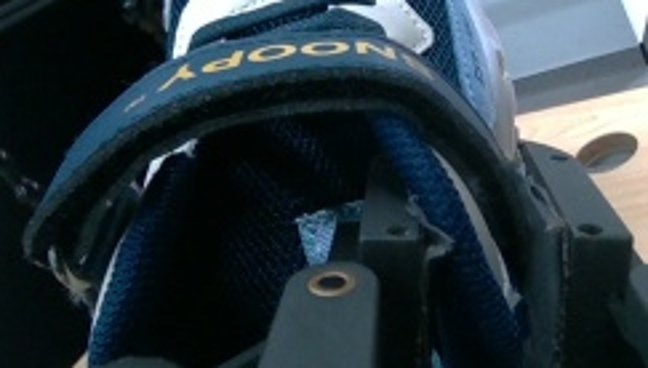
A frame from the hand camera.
[request] Need the closer of the spot at pixel (449, 148) and the spot at pixel (262, 12) to the camera.
[reply] The spot at pixel (449, 148)
[request] Camera-wise, the spot at pixel (54, 84) or the spot at pixel (446, 22), which is closer?
[reply] The spot at pixel (446, 22)
[request] which of the spot at pixel (9, 9) and the spot at pixel (102, 214) does the camera see from farther away
[reply] The spot at pixel (9, 9)
